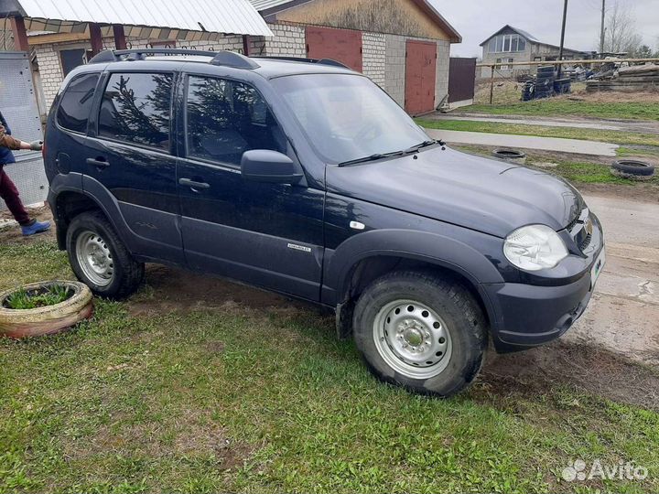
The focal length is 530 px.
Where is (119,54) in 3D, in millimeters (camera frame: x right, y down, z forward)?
(-1811, -1661, 4547)

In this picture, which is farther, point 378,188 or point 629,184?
point 629,184

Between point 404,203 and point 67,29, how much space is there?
457 inches

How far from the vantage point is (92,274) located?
482 centimetres

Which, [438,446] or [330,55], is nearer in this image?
[438,446]

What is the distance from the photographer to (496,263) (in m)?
2.86

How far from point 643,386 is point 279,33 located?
11.8 meters

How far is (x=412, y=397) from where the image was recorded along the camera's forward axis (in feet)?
10.6

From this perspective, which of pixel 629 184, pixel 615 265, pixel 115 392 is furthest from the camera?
pixel 629 184

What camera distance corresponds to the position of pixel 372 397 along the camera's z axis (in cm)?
326

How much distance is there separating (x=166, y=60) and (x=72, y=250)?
197cm

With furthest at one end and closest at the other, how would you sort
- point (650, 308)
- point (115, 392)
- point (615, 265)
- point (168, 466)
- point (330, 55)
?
point (330, 55), point (615, 265), point (650, 308), point (115, 392), point (168, 466)

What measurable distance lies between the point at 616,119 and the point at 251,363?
62.7 feet

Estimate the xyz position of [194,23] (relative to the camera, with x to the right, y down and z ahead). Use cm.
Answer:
(-243, -403, 949)

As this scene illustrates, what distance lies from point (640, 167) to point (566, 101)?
1720 cm

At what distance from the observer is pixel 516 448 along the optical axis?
9.30 ft

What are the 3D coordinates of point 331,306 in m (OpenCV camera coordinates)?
(0.02, 0.40, 3.53)

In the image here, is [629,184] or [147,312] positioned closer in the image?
[147,312]

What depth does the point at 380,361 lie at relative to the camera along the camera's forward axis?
335 centimetres

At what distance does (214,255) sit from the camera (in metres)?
3.92

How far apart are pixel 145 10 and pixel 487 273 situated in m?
8.23

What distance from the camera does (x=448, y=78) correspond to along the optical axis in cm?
2377

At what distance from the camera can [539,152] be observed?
11578 mm
